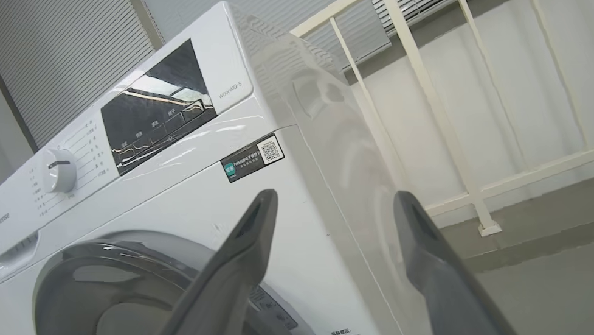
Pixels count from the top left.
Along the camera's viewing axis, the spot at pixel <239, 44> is 27cm out.
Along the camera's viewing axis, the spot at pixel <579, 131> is 87cm out.
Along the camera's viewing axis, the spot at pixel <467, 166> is 98cm out.
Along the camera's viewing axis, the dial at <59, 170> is 37cm out.
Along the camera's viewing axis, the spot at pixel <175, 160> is 31cm out.
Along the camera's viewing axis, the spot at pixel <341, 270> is 27cm out.
